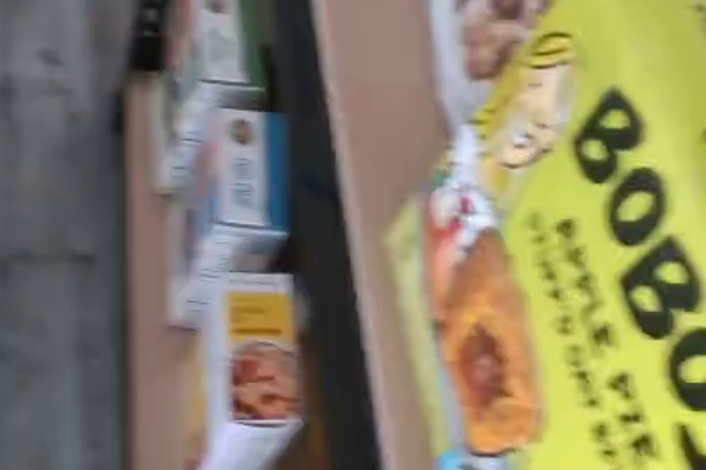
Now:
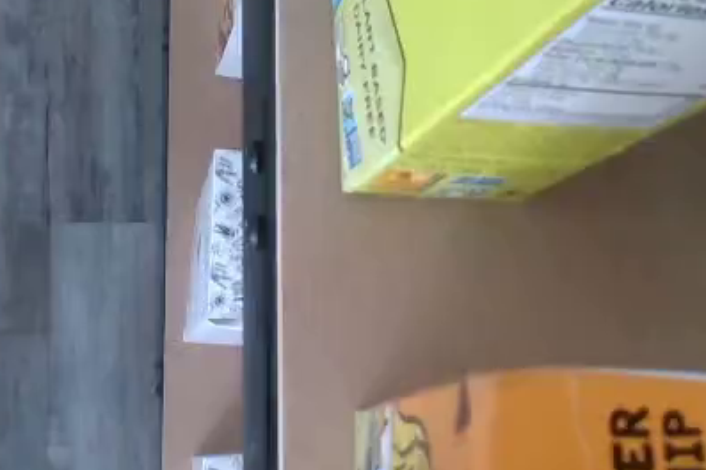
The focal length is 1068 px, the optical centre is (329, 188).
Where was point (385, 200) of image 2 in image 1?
out of view
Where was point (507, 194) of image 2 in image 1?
out of view
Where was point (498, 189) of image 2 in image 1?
out of view
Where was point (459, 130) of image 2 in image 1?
out of view
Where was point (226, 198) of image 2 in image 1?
out of view
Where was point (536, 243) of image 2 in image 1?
out of view
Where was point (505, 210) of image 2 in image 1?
out of view
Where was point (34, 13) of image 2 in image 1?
out of view
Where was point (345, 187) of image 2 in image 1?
out of view
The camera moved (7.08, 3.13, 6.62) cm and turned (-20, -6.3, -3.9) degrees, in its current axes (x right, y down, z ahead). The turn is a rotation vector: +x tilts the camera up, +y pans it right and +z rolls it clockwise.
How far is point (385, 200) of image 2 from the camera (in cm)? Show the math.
Same point in image 1: out of view, so can't triangulate
Depth ≈ 27.3 cm
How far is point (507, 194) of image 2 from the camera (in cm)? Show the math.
Same point in image 1: out of view, so can't triangulate
Depth ≈ 27.3 cm
